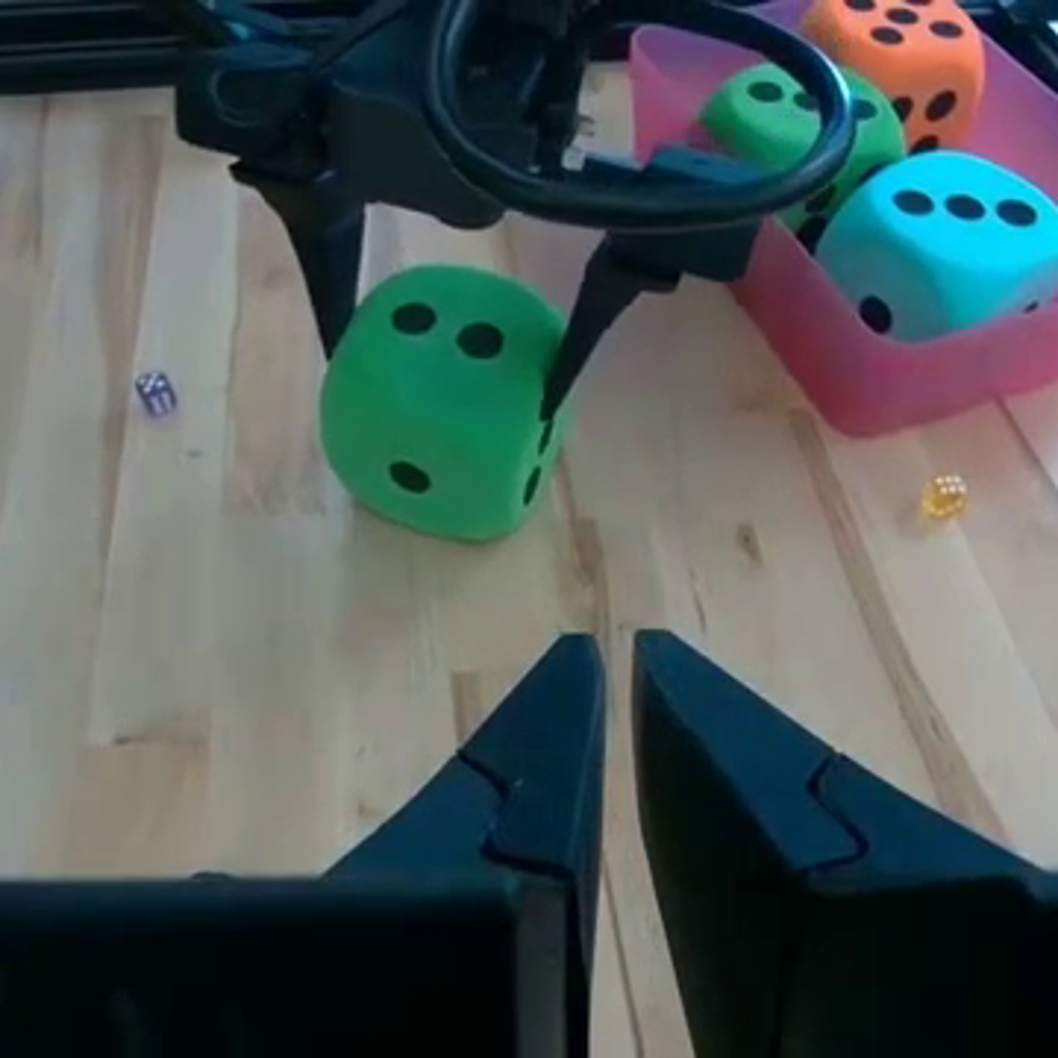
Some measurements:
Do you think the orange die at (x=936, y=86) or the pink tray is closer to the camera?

The pink tray

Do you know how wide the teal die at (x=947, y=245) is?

9.6 cm

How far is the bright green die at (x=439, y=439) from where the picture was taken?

33.8 cm

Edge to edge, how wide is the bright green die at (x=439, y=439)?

8.9 cm

